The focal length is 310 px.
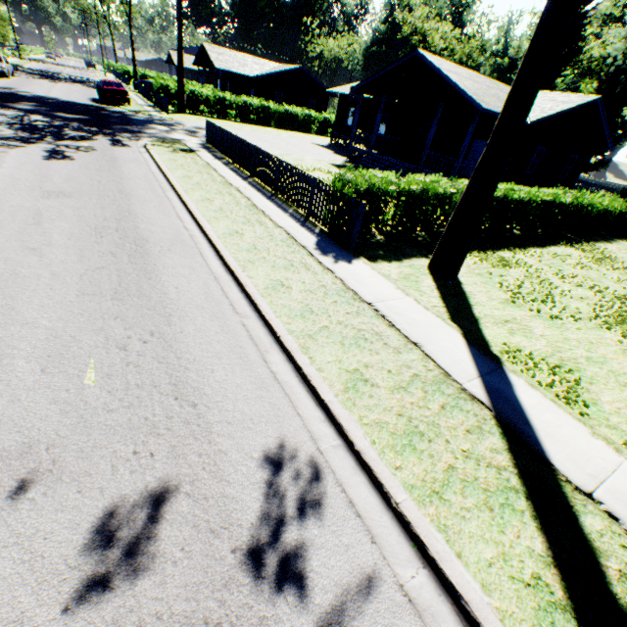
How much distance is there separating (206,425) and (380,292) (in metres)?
4.48

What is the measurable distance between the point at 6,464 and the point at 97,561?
129 cm

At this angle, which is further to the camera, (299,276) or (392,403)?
(299,276)

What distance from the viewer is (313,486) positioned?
3137 mm

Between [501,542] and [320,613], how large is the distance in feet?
5.85

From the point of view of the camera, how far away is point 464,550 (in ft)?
9.19

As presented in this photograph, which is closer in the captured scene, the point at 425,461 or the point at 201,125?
the point at 425,461

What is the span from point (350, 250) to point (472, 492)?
6241mm

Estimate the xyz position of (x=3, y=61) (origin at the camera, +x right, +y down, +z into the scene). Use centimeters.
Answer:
(-2704, -2200, 2734)

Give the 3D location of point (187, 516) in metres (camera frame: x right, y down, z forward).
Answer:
(-1.09, 1.76, 2.71)

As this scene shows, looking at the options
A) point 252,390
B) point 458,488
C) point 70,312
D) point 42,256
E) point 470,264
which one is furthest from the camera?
point 470,264

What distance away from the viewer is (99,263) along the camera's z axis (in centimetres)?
578

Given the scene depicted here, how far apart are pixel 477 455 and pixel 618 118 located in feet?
210

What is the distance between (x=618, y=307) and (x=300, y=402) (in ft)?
32.8

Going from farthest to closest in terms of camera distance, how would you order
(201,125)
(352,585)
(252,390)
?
1. (201,125)
2. (252,390)
3. (352,585)

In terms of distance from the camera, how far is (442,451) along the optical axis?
3627 mm

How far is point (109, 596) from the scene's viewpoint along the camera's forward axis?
2.22m

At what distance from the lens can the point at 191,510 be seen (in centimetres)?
276

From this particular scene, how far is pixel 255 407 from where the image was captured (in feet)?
12.5

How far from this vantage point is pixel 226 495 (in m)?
2.92

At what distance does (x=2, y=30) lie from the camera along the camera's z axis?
46.3 m

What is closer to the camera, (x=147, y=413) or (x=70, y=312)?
(x=147, y=413)

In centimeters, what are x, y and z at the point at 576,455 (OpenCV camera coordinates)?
(332, 179, 396)
